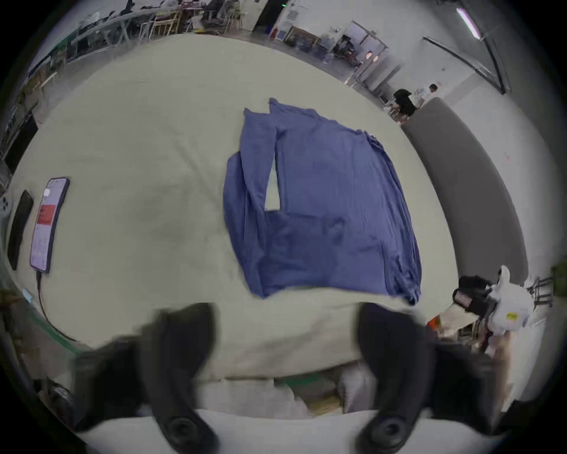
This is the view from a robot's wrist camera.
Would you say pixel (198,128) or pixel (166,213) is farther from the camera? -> pixel (198,128)
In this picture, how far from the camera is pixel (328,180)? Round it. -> 32 centimetres
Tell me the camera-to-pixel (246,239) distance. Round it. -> 21 centimetres
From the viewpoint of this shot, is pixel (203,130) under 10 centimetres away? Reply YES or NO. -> NO
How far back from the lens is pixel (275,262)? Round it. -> 21 centimetres
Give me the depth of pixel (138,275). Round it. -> 15 centimetres
